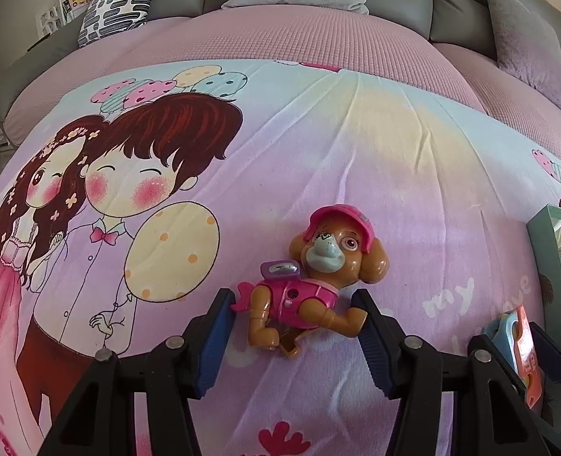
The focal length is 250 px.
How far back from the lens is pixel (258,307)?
10.1 centimeters
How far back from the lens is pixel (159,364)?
6.4 centimeters
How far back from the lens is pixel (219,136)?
18.0 centimeters
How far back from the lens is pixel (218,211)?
15.0 centimeters
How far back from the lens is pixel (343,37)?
33.5 centimeters
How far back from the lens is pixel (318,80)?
22.9 centimeters
